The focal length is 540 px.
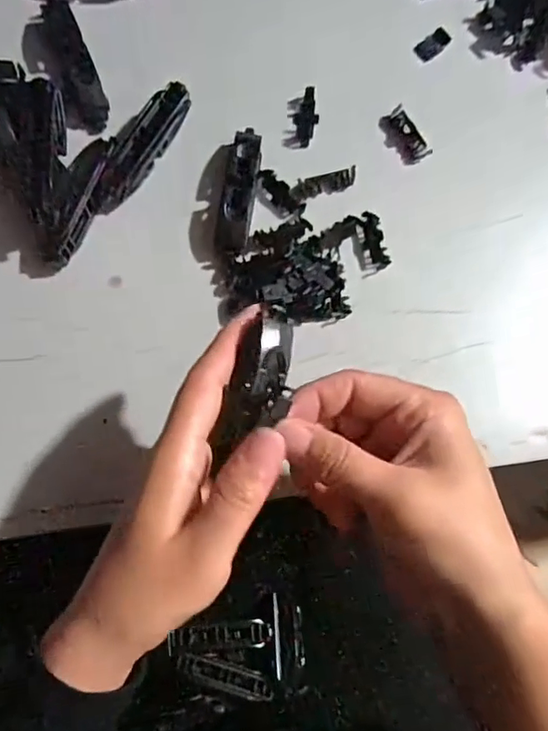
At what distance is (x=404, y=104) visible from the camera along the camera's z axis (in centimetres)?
36.5

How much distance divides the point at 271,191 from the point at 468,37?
168 millimetres

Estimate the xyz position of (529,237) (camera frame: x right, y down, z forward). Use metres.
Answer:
(0.163, -0.079, 0.384)

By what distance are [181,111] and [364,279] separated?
0.142 metres

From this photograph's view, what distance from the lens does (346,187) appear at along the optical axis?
34.5cm

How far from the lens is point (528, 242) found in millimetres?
384

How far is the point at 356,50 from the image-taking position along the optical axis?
0.376 meters

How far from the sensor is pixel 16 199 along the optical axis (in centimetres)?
29.9

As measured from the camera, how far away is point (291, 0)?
0.383 m

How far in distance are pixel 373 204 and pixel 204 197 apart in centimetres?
10.1

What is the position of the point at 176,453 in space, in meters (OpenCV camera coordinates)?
(-0.038, 0.034, 0.204)

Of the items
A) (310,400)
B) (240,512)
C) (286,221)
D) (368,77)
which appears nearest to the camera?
(240,512)

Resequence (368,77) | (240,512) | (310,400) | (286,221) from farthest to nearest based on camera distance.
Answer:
(368,77) → (286,221) → (310,400) → (240,512)

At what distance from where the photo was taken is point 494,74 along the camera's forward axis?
38.5cm

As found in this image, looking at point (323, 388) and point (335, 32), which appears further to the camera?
point (335, 32)

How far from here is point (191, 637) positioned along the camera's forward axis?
0.378m

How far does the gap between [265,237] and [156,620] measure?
22.2 centimetres

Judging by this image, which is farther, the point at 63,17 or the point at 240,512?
the point at 63,17

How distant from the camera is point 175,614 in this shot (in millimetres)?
186

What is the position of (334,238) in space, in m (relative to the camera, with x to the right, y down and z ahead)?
(0.034, -0.072, 0.337)

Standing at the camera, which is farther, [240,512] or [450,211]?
[450,211]

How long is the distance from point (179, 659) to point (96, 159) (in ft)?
1.102

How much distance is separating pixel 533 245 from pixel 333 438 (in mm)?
247
